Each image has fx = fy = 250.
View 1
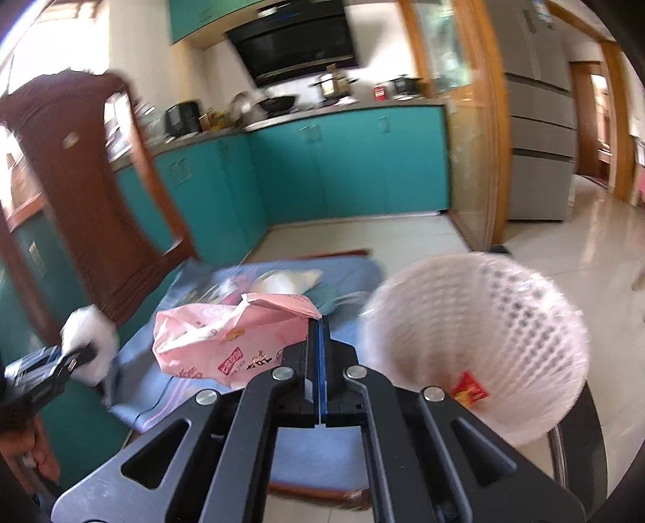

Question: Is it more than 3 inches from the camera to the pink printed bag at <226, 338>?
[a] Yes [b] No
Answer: [a]

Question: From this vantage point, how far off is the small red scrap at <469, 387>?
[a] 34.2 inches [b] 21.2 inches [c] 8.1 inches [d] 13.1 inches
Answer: [d]

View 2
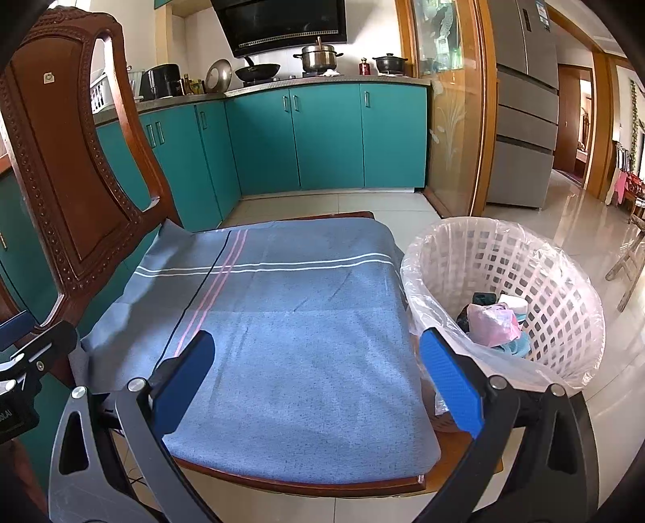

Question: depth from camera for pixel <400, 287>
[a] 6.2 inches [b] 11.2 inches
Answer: [b]

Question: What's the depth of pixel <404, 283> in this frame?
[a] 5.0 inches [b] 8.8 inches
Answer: [b]

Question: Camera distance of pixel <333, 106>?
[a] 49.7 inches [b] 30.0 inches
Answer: [a]

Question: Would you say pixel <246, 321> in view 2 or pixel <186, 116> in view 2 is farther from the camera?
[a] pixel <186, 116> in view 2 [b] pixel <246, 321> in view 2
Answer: [a]

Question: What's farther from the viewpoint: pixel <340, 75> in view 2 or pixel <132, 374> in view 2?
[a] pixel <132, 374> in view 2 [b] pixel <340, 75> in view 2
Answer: [b]

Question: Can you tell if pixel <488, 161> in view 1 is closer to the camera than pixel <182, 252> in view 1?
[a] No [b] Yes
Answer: [a]

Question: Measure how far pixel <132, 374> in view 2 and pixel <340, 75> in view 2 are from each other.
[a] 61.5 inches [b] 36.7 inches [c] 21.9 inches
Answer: [a]

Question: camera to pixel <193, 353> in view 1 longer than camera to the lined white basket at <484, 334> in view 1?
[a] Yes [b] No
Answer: [b]

